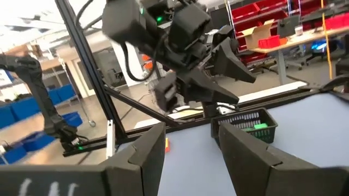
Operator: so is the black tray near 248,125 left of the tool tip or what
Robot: no
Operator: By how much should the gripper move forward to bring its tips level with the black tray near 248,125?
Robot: approx. 0.340 metres
